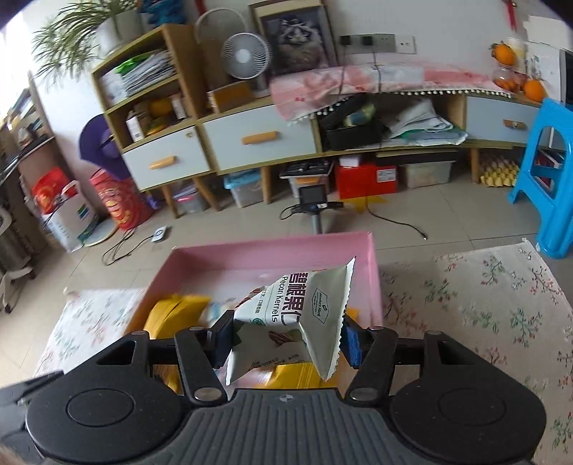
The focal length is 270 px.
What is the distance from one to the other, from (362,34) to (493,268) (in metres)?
0.989

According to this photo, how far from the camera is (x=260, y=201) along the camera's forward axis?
3.538 feet

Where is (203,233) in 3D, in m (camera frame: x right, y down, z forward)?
(-0.334, -0.078, 1.016)

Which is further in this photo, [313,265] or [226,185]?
[226,185]

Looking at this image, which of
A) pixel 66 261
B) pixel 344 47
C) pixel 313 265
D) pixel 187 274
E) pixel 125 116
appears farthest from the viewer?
pixel 66 261

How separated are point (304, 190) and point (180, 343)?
2.458ft

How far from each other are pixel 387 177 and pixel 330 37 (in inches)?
23.52

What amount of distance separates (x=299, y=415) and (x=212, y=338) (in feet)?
0.183

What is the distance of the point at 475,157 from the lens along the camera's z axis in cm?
79.8

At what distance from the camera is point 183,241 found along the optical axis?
1.009m

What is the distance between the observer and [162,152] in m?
0.880

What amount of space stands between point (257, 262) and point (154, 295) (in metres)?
0.133

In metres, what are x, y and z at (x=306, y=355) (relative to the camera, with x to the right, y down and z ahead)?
(0.009, 0.048, 0.120)

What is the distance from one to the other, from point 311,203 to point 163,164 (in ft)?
1.924

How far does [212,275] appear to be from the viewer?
0.334 meters

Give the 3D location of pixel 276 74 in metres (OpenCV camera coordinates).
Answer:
(-0.045, -0.700, 0.871)

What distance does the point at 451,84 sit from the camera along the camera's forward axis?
620 mm

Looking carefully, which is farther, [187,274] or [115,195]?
[115,195]

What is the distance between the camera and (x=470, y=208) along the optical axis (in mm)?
789

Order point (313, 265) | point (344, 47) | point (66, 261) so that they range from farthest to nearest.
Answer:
point (66, 261)
point (344, 47)
point (313, 265)

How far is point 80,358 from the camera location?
27.4 centimetres

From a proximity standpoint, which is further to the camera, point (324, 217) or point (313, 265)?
point (324, 217)

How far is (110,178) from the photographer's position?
3.374 ft
